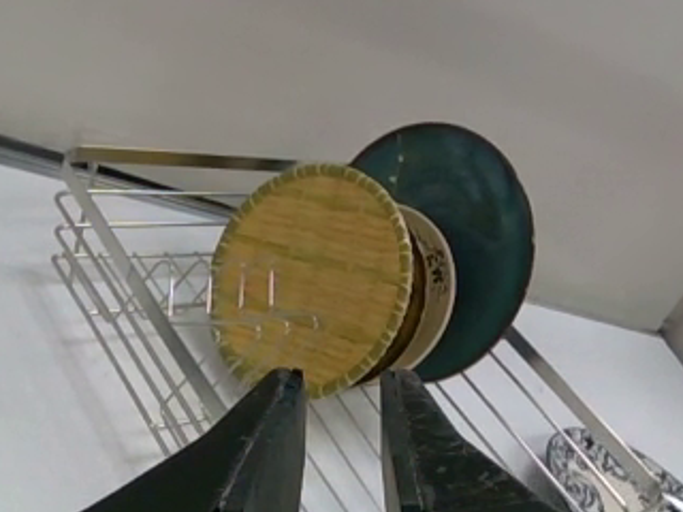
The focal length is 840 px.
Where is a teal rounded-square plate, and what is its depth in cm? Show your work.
Position in the image: (442, 171)
Opposite edges: (422, 124), (490, 346)
Span in pixels = √((490 - 422)² + (346 - 124)²) = 232 px
Actual span ≈ 18.7 cm
Depth = focal length × actual span / span in pixels = 840 × 18.7 / 232 = 67.7 cm
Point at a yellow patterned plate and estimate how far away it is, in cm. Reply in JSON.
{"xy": [314, 252], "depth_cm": 62.1}
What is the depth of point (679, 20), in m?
0.854
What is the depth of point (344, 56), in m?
0.780
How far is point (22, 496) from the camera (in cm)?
47.8
